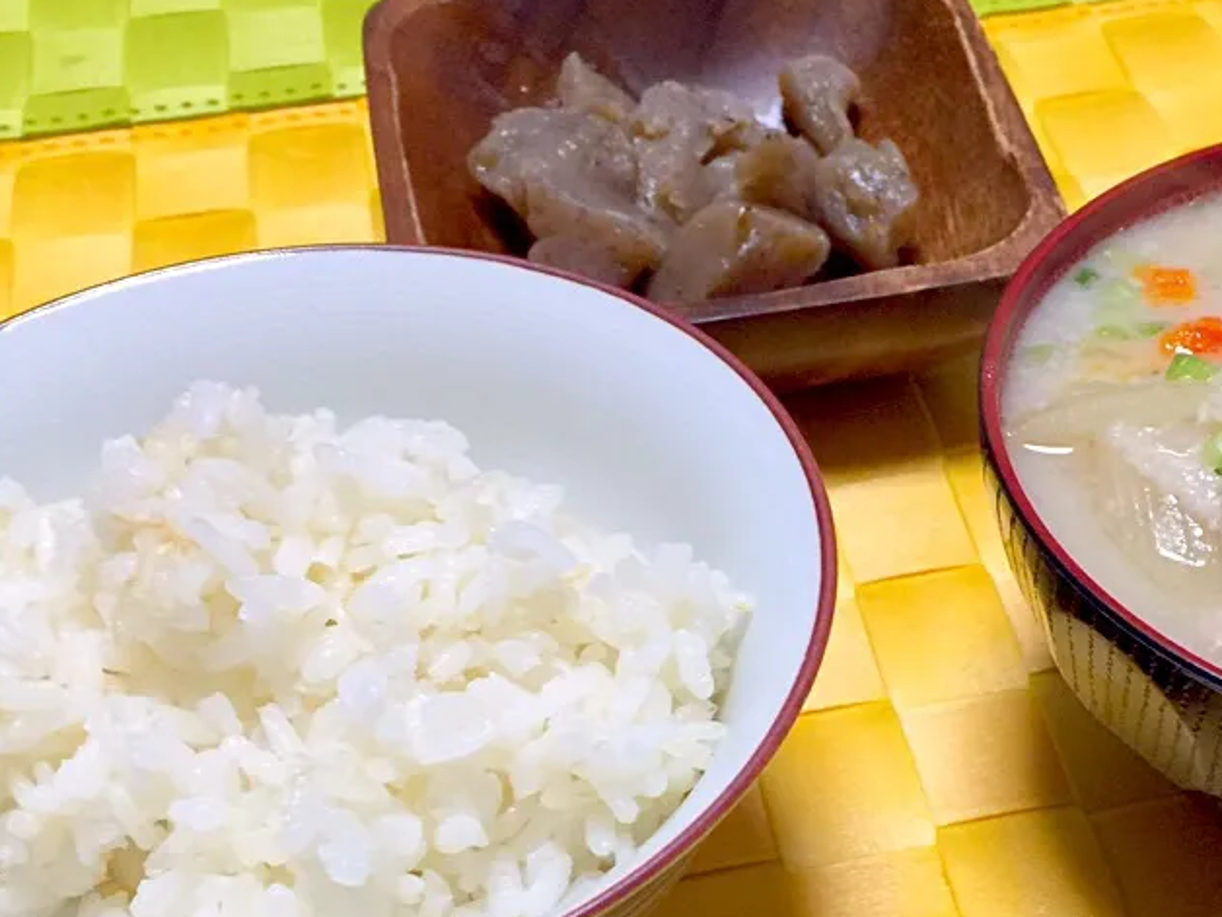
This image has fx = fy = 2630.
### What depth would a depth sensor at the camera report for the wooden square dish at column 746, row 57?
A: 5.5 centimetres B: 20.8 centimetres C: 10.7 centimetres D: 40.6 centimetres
D: 40.6 centimetres

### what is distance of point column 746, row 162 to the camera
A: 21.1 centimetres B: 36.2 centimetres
B: 36.2 centimetres

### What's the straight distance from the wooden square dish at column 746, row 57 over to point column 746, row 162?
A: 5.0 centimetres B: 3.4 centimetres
A: 5.0 centimetres

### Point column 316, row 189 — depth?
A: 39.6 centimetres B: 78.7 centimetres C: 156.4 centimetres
A: 39.6 centimetres

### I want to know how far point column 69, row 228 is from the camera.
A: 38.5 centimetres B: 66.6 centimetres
A: 38.5 centimetres

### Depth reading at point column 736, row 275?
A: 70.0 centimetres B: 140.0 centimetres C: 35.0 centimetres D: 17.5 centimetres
C: 35.0 centimetres

